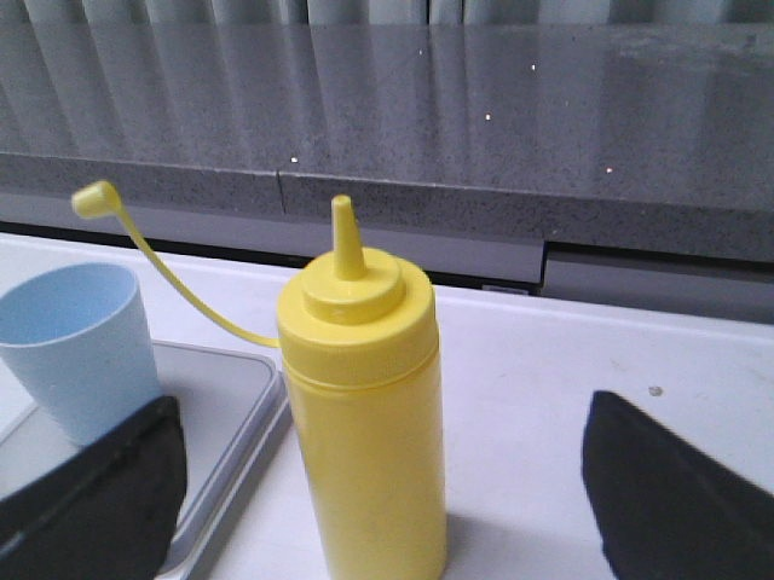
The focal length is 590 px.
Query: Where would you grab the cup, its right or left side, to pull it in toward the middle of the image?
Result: Right.
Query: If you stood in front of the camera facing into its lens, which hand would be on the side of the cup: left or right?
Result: Right.
